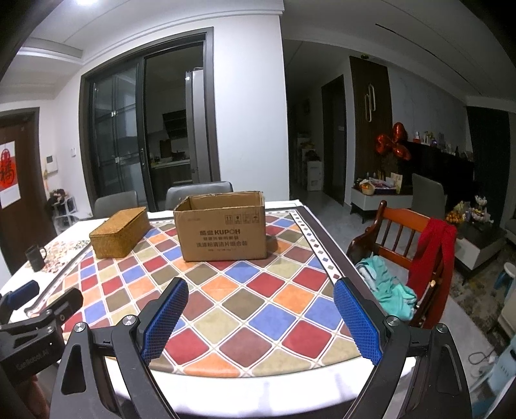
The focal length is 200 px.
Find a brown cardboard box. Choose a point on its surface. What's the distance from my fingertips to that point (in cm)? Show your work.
Where the fingertips would meet: pixel (262, 276), depth: about 12.9 cm
Brown cardboard box: pixel (221, 226), depth: about 47.1 cm
Forward = object depth - fingertip depth = 47.1 - 12.9 = 34.2 cm
Right of the fingertips: about -9.6 cm
Down from the fingertips: about -2.7 cm
Total distance = sqrt(forward^2 + right^2 + down^2) = sqrt(34.2^2 + (-9.6)^2 + (-2.7)^2) = 35.6 cm
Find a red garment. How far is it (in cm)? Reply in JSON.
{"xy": [418, 278], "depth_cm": 52.4}
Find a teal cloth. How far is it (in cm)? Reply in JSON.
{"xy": [398, 300], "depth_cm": 51.1}
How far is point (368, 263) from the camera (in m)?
0.660
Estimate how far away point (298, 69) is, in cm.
269.8
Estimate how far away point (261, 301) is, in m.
0.377
